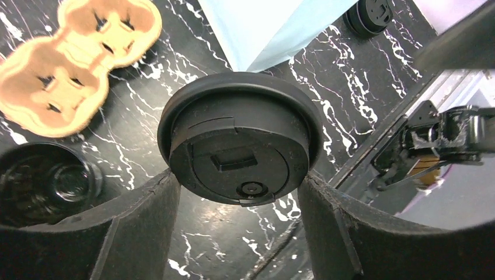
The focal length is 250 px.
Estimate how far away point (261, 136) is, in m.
0.107
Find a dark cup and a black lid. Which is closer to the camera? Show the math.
Dark cup: at (50, 180), depth ~ 30.1 cm
Black lid: at (241, 134), depth ~ 10.7 cm
Comparison: 10.7 < 30.1
Answer: black lid
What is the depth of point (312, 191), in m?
0.116
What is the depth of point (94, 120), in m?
0.342
